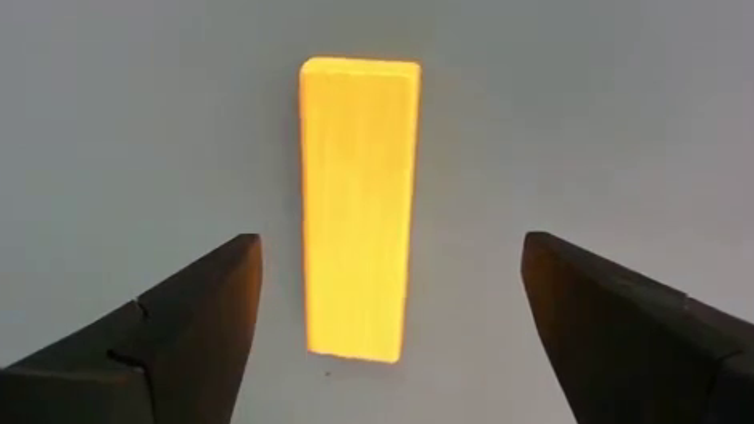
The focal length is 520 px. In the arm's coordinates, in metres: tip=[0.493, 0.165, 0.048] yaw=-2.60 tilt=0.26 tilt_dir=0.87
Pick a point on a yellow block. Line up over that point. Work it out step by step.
Yellow block: pixel (356, 93)
Spot straight below the gripper: (431, 174)
Offset right in the image ≈ -0.018 m
Offset up in the image ≈ 0.027 m
Image right, in the arm's axes = (cos(yaw), sin(yaw)) = (cos(-2.60), sin(-2.60)) = (-0.857, -0.516)
Image up, in the arm's axes = (-sin(yaw), cos(yaw)) = (0.516, -0.857)
Move = offset right * image right + offset up * image up = -0.018 * (-0.857, -0.516) + 0.027 * (0.516, -0.857) = (0.029, -0.014) m
New position = tip + move = (0.493, 0.165) + (0.029, -0.014) = (0.522, 0.151) m
Distance to move = sqrt(0.029^2 + (-0.014)^2) = 0.032 m
Lined up before moving (within 0.02 m)? 0.032 >= 0.02, so no
